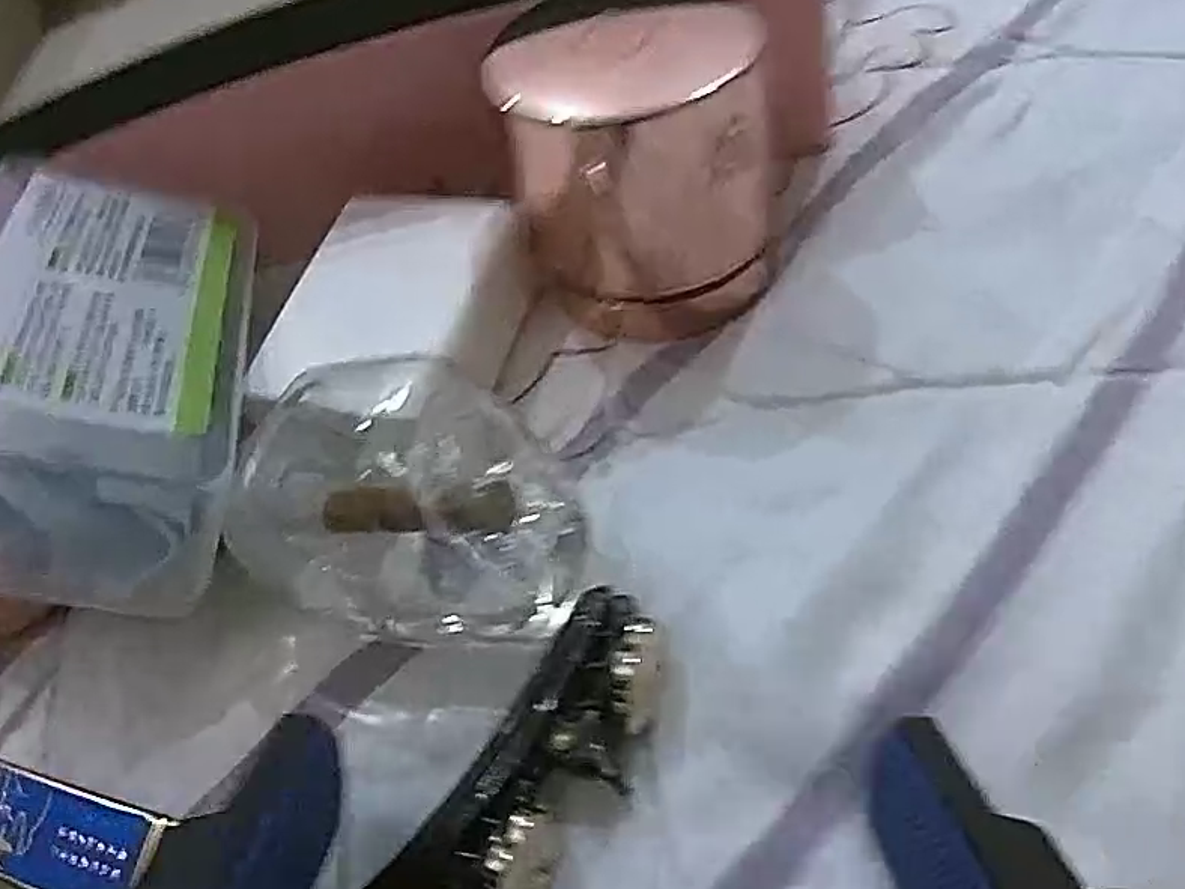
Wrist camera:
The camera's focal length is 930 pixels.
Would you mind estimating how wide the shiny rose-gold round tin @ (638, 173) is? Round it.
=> roughly 5 cm
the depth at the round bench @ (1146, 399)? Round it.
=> That's 14 cm.
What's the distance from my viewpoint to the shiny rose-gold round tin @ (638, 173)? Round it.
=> Roughly 14 cm from the viewpoint.
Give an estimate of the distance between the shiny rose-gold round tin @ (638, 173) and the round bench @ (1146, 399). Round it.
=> Estimated: 9 cm.
